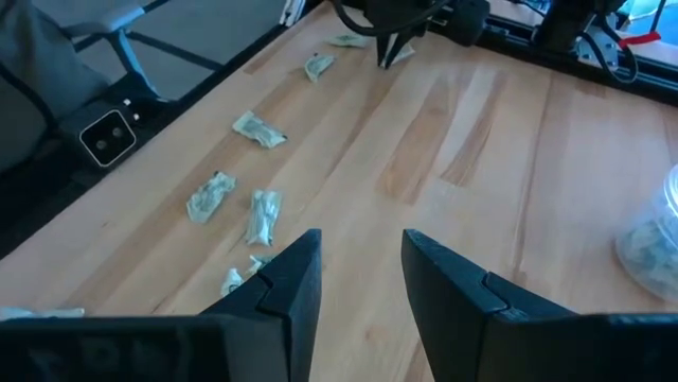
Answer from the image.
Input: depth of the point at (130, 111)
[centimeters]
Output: 33.9 cm.
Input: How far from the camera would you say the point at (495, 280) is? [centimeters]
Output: Looks like 7.4 cm.
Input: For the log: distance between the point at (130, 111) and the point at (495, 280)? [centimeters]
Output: Somewhere around 36.8 cm.
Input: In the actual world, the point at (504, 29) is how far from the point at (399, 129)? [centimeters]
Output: Close to 25.9 cm.
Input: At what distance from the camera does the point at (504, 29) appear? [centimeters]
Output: It's 49.6 cm away.
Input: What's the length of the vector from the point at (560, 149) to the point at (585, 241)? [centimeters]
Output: Straight line: 12.3 cm.
